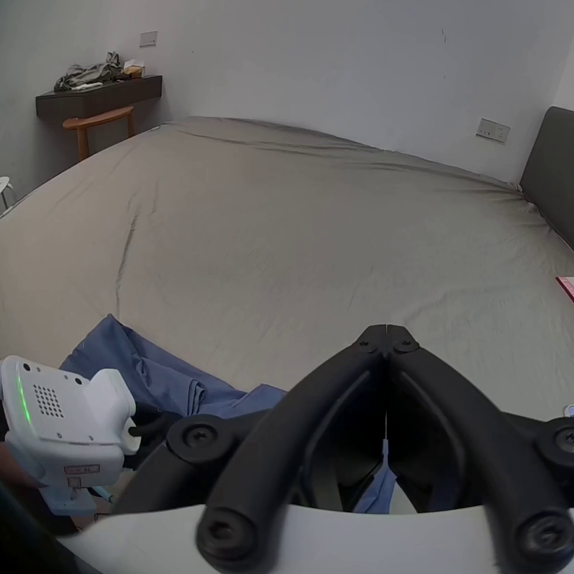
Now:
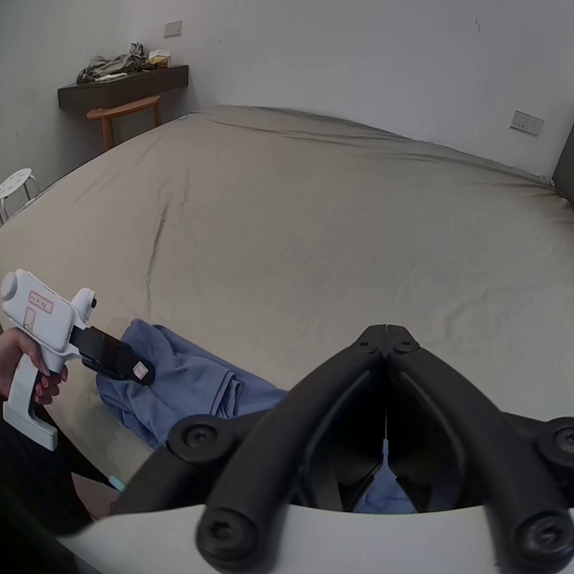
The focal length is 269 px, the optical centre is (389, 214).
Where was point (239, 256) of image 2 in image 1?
[203, 264]
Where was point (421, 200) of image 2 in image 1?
[384, 208]
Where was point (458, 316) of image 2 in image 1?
[416, 319]
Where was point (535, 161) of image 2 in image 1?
[501, 167]
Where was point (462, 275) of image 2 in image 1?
[421, 279]
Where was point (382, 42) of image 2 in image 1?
[349, 53]
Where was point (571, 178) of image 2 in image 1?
[537, 183]
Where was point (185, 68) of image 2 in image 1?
[158, 78]
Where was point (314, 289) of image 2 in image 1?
[274, 294]
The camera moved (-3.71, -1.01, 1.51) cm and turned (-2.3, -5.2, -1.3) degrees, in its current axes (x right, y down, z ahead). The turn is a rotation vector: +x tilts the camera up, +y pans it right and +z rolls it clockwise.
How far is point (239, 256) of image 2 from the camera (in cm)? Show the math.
Same point in image 1: (203, 264)
Lens distortion: too large to triangulate
Depth ≈ 46.4 cm
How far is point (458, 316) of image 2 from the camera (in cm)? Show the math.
Same point in image 1: (416, 319)
Lens distortion: too large to triangulate
Depth ≈ 46.3 cm
